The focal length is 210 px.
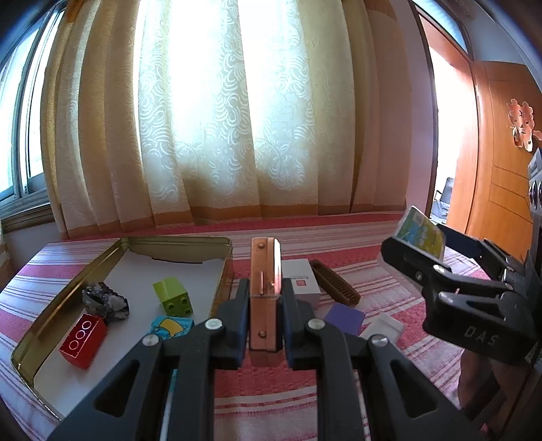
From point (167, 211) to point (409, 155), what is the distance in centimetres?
70.9

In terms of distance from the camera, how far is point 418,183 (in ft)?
2.119

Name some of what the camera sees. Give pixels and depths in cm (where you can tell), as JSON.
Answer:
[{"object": "purple square", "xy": [344, 317], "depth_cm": 19.1}, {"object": "brown comb", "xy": [335, 283], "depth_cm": 25.3}, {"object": "gold tin tray", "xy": [68, 295]}, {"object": "thin pink case", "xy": [265, 299], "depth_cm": 10.0}, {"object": "long cream curtain", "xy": [236, 118], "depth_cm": 37.1}, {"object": "red block", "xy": [83, 339]}]

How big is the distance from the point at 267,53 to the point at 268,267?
0.467 meters

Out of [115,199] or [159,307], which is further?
[115,199]

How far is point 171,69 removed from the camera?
0.322m

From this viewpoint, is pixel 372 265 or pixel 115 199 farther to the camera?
pixel 115 199

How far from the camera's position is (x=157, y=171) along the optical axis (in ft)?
1.239

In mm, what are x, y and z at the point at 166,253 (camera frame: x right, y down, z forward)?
(-157, 34, 304)

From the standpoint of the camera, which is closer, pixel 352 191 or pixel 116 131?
pixel 116 131

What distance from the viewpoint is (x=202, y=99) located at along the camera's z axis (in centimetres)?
36.0

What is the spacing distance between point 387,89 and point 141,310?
2.360ft

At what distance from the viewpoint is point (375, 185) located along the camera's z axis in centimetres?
53.1

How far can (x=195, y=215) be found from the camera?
0.484m

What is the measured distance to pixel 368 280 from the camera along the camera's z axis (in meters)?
0.276

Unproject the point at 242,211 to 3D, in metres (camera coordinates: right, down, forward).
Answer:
(-0.053, -0.048, 0.479)

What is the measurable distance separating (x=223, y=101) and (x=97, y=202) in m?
0.366

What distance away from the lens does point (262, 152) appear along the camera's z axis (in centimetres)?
45.0
